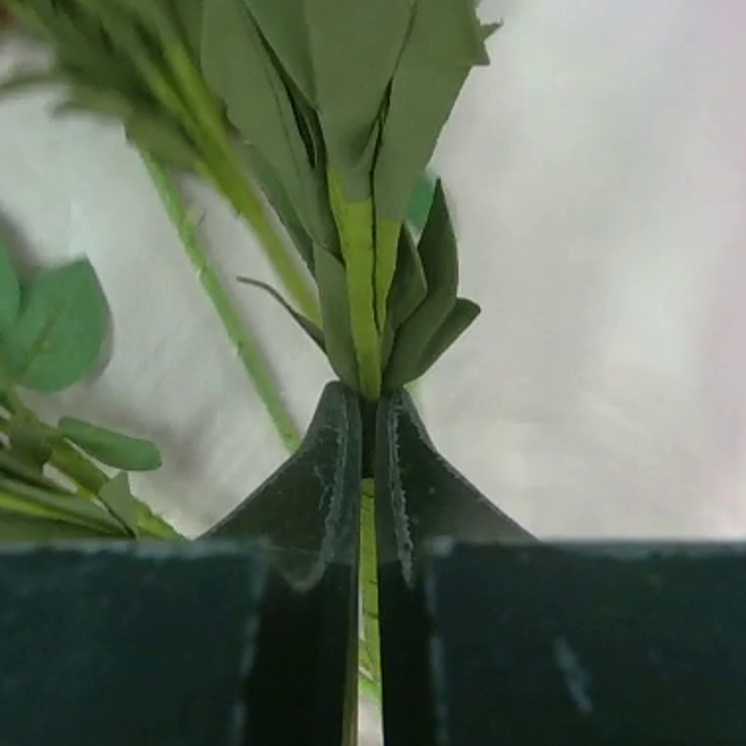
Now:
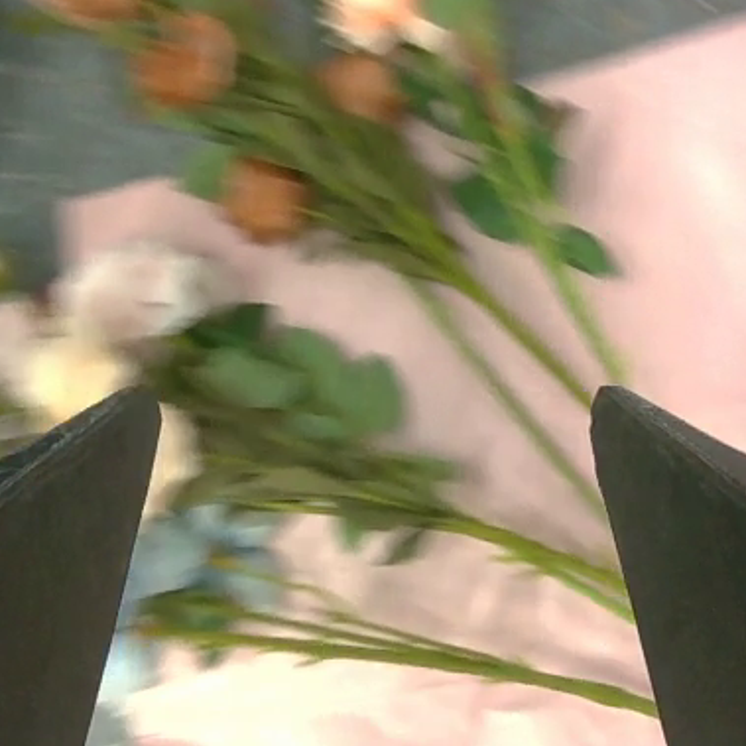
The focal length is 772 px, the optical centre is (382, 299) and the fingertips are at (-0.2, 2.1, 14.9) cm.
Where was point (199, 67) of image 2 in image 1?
out of view
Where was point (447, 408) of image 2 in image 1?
[171, 360]
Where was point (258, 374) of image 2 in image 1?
out of view
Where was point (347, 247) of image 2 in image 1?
[58, 77]
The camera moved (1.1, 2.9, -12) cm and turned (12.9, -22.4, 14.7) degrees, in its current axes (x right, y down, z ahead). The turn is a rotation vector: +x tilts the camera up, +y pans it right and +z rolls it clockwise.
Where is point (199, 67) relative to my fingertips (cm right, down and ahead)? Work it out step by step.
Match in image 1: out of view, so can't triangulate
Depth by eye ≈ 33.2 cm
Right of the camera = (x - centre x) · depth / focal length = (199 - 382) · 33.2 / 772 = -7.9 cm
Down from the camera = (y - centre y) · depth / focal length = (67 - 299) · 33.2 / 772 = -10.0 cm
Offset = (right, down, depth) - fingertips = (-7.9, -10.0, 33.2) - (-0.2, 2.1, 14.9) = (-7.7, -12.1, 18.3) cm
Between the fingers? no
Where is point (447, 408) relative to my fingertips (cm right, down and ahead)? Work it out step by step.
Match in image 1: (171, 360)
Lens distortion: small
Corrected for the turn = (171, 360) rotated by (-12.9, 22.4, -14.7) degrees = (520, 552)
Parallax in y = 552 - 408 = 144 px
Pixels from centre = 552 - 299 = 253 px
Depth = (focal length · move down - pixels from centre · move ahead) / parallax = (772 · 2.9 - 253 · (-12)) / 144 = (2238.8 - (-3036)) / 144 = 5274.8 / 144 = 36.6 cm
Right of the camera = (x - centre x) · depth / focal length = (447 - 382) · 36.6 / 772 = 3.1 cm
Down from the camera = (y - centre y) · depth / focal length = (408 - 299) · 36.6 / 772 = 5.2 cm
Offset = (right, down, depth) - fingertips = (3.1, 5.2, 36.6) - (-0.2, 2.1, 14.9) = (3.3, 3.1, 21.7) cm
Between the fingers? no
